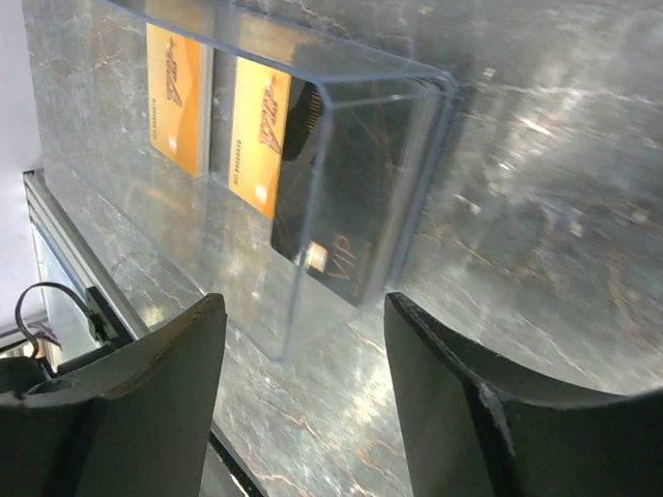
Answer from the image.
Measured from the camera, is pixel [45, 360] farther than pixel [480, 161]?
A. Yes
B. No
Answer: A. Yes
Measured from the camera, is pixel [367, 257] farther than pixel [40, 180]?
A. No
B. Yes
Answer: A. No
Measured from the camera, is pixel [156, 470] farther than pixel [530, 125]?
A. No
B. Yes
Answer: A. No
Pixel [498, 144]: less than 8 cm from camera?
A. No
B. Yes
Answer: A. No
